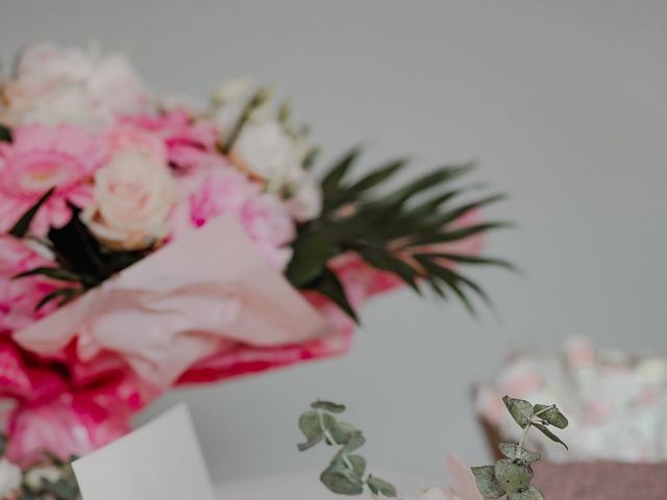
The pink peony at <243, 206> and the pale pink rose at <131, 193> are 3.0 inches apart.
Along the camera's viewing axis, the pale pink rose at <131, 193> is 32.5 inches out.
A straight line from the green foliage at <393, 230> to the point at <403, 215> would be 1.0 inches long.
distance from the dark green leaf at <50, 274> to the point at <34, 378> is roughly 3.1 inches
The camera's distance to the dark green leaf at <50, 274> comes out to 31.5 inches.
